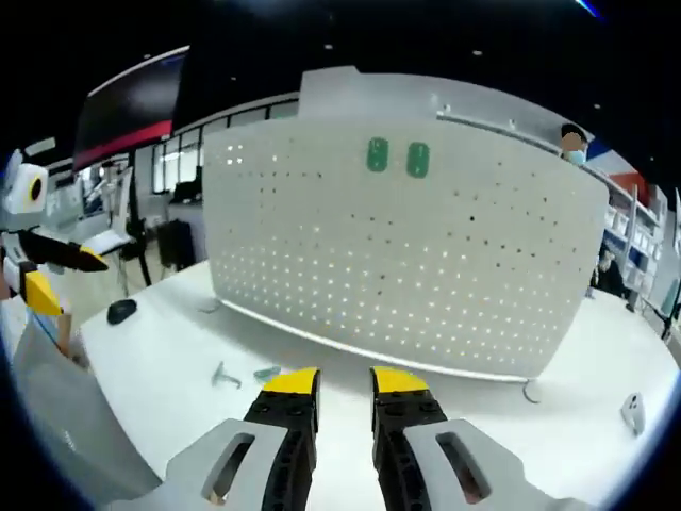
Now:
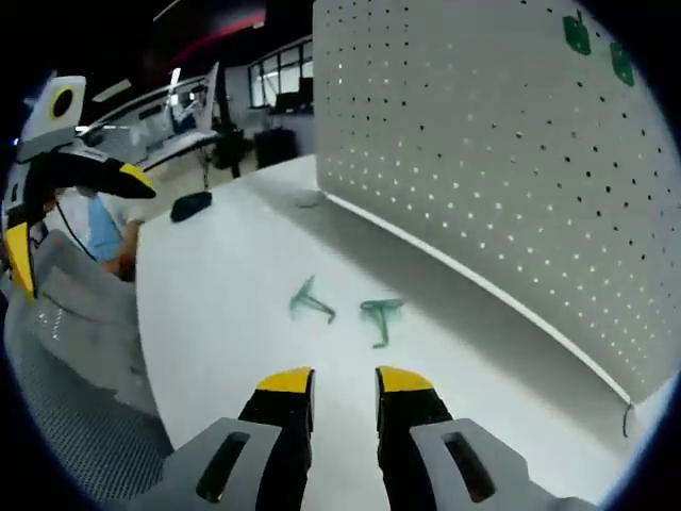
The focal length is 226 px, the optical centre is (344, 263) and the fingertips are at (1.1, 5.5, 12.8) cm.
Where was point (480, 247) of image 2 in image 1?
[343, 327]
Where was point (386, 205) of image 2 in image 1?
[270, 305]
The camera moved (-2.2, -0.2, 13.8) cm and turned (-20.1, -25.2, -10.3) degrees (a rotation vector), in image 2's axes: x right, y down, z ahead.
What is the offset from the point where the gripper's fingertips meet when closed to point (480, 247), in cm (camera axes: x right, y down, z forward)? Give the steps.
Same point in image 1: (343, 327)
Lens distortion: too large to triangulate
Depth by eye ~ 22.1 cm
Right of the camera ~ 15.2 cm
Down from the camera ~ -1.8 cm
From the fingertips = (right, down, depth) - fingertips = (15.2, -1.8, 22.1) - (1.1, 5.5, 12.8) = (14.1, -7.3, 9.3) cm
If I closed now, would that point be between the fingertips? no
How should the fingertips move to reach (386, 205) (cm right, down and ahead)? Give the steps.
Same point in image 1: (270, 305)
Lens distortion: too large to triangulate
Depth by eye ~ 30.0 cm
Right of the camera ~ 5.7 cm
Down from the camera ~ -7.9 cm
From the fingertips = (right, down, depth) - fingertips = (5.7, -7.9, 30.0) - (1.1, 5.5, 12.8) = (4.6, -13.4, 17.2) cm
If I closed now, would that point be between the fingertips? no
